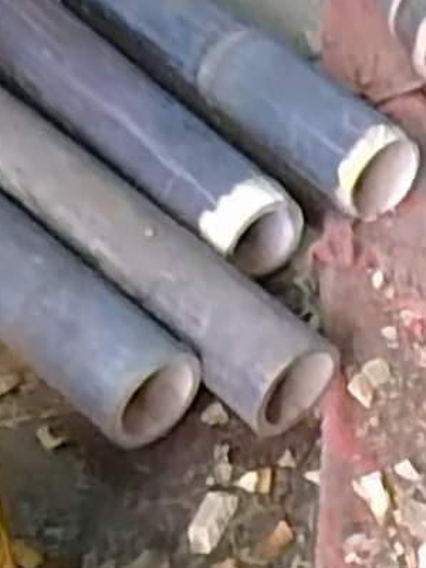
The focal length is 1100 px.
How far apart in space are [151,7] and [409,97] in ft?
0.58

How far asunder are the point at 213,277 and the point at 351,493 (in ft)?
0.42

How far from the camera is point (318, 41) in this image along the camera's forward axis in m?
0.78

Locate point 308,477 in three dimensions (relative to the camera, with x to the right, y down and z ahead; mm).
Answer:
(46, 94, 527)

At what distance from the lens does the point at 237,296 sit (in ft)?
1.77

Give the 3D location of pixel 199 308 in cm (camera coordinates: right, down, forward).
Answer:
(-0.6, 1.2, 53.5)

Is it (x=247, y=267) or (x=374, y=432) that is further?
(x=247, y=267)

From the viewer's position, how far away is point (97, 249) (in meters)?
0.58

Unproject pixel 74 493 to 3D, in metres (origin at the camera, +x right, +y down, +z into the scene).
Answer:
(-0.066, 0.101, 0.530)

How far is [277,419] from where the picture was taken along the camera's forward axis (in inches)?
21.16

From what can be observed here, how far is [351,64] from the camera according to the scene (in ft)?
2.43

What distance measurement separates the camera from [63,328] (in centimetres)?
52.5

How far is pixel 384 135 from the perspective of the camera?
61.2 centimetres

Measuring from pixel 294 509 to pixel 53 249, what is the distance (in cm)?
18.1

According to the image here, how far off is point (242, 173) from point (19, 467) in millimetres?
192

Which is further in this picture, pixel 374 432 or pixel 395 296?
pixel 395 296

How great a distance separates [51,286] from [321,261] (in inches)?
5.86

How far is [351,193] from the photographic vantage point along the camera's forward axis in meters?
0.62

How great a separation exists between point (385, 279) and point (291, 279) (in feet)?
0.18

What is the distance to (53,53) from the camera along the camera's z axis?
68.4 centimetres
